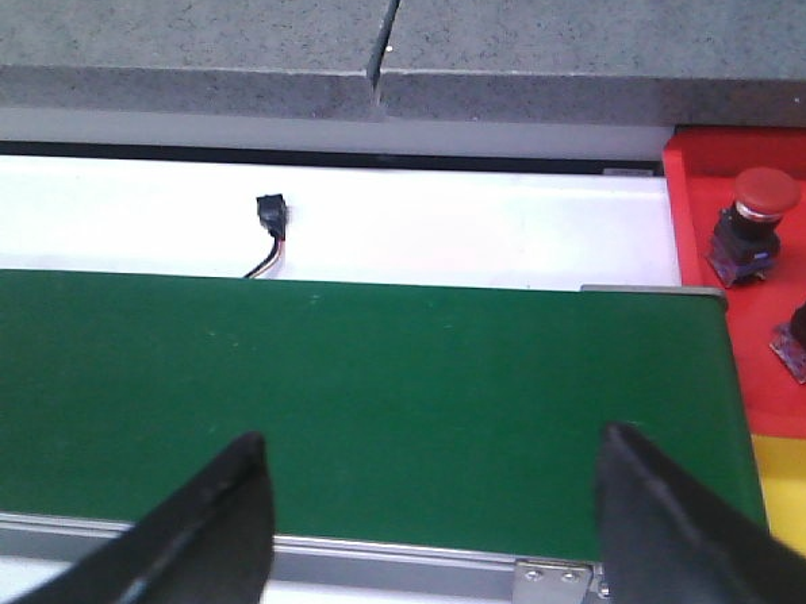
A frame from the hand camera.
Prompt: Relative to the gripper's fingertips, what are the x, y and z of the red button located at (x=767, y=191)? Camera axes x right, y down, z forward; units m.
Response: [0.201, -0.095, 0.288]

